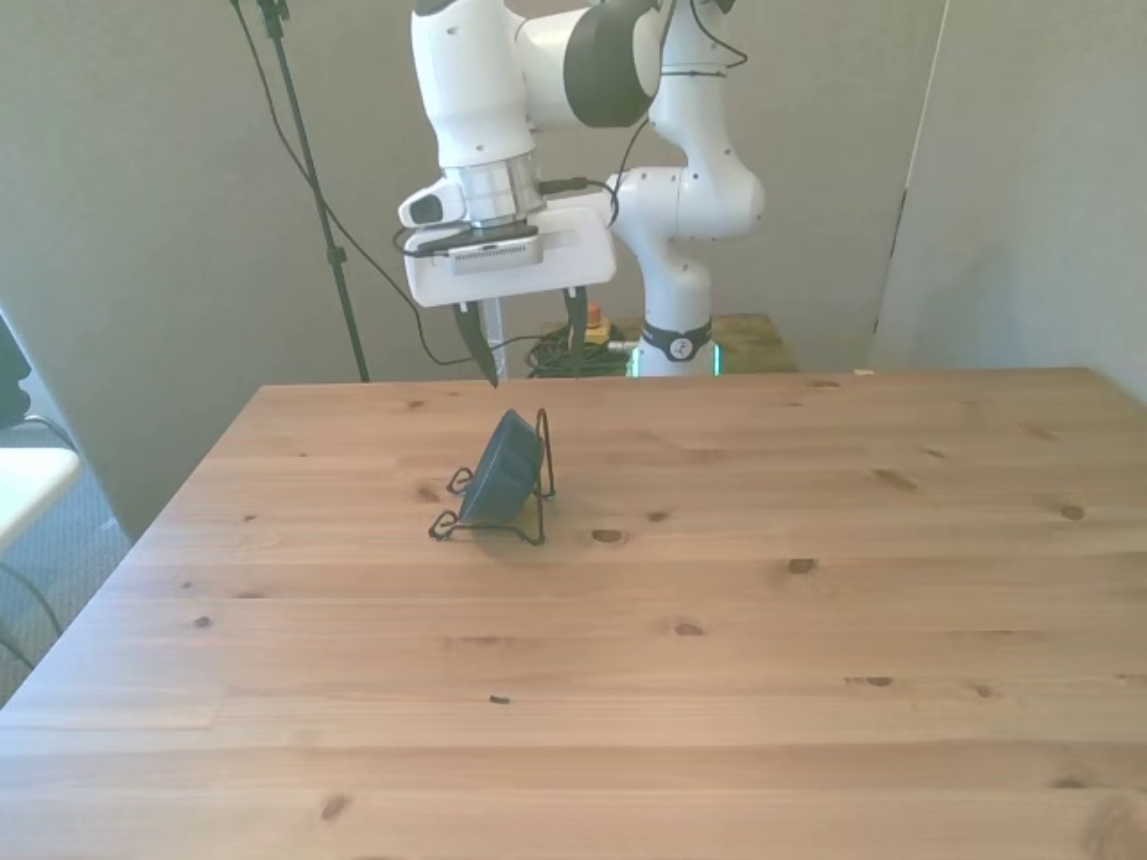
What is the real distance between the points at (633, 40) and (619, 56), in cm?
1.8
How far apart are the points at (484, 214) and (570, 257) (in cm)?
8.8
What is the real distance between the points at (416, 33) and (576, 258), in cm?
22.2
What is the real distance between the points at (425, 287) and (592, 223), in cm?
17.3
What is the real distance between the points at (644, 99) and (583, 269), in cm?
15.3
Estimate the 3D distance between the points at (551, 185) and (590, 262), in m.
0.076
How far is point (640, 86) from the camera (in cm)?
59.4
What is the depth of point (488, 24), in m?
0.551
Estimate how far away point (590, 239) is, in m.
0.639
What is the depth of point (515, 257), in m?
0.655
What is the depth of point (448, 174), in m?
0.607
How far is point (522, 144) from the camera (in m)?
0.601
